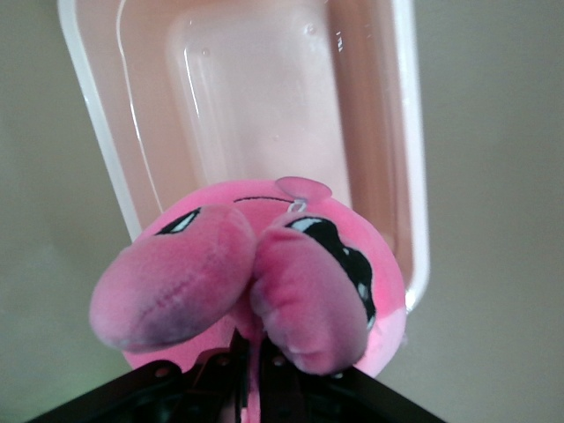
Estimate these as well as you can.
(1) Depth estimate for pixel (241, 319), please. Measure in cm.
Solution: It's 12.8cm away.
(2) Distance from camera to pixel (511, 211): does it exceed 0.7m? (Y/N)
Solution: N
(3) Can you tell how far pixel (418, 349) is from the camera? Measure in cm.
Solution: Approximately 46.0cm.
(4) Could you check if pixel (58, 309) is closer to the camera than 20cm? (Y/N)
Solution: N
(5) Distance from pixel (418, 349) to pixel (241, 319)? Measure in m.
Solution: The distance is about 0.412m.
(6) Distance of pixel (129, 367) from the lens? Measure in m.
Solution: The camera is 0.500m from pixel (129, 367).
